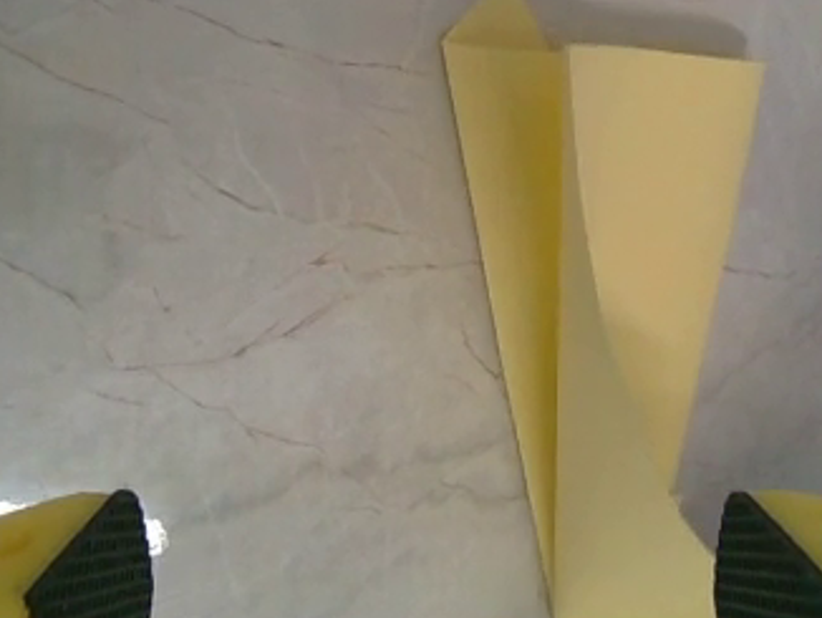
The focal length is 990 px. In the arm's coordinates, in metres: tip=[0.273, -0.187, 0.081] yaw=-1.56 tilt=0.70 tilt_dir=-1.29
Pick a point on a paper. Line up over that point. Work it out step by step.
Paper: pixel (606, 155)
Spot straight below the gripper: (144, 323)
Offset right in the picture: about 0.091 m
Offset up in the picture: about 0.009 m
Picture right, in the arm's axes = (cos(yaw), sin(yaw)) = (cos(-1.56), sin(-1.56)) = (0.011, -1.000)
Picture up, in the arm's axes = (-sin(yaw), cos(yaw)) = (1.000, 0.011)
Move = offset right * picture right + offset up * picture up = 0.091 * (0.011, -1.000) + 0.009 * (1.000, 0.011) = (0.010, -0.091) m
New position = tip + move = (0.273, -0.187) + (0.010, -0.091) = (0.283, -0.278) m
Length of the move = sqrt(0.010^2 + (-0.091)^2) = 0.092 m
Lined up before moving (within 0.02 m)? 0.092 >= 0.02, so no
